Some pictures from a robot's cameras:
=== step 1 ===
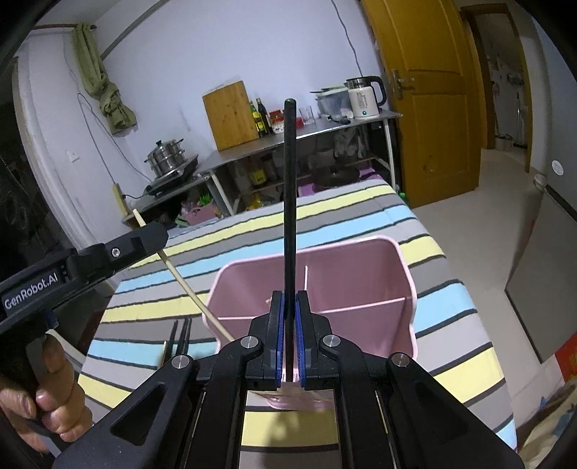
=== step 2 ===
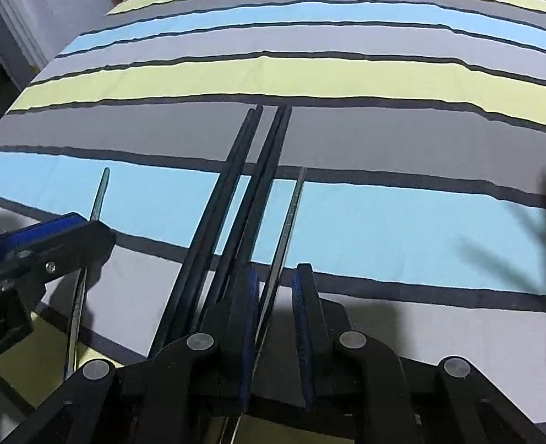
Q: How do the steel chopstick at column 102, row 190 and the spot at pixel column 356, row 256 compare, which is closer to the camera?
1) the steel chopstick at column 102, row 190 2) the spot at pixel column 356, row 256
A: 2)
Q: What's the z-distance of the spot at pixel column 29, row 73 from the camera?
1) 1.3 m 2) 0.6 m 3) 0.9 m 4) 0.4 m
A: 1)
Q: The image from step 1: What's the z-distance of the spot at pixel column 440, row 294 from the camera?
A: 0.2 m
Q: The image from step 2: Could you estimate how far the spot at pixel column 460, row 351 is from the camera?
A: 0.1 m
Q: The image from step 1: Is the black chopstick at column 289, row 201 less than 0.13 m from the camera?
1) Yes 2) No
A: 1)
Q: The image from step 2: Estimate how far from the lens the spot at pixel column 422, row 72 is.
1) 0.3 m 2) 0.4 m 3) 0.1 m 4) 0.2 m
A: 4)
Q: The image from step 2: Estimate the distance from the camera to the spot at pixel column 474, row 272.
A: 0.1 m
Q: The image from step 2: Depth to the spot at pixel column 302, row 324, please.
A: 0.1 m
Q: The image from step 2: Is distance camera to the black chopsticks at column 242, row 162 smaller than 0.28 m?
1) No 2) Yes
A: 2)
